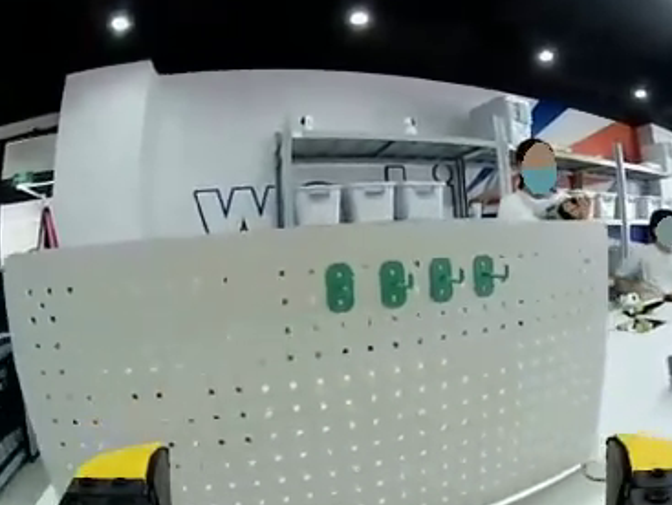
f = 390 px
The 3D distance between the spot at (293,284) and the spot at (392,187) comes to two hundred eleven centimetres.
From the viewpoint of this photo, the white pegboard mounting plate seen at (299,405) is thirty-four centimetres away.
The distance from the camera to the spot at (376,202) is two hundred thirty-three centimetres.
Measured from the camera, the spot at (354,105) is two hundred ninety-three centimetres away.
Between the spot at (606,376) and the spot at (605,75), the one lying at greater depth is the spot at (605,75).
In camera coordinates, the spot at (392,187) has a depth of two hundred thirty-eight centimetres.
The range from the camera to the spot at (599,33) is two hundred thirty-eight centimetres.
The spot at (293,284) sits thirty-four centimetres from the camera.
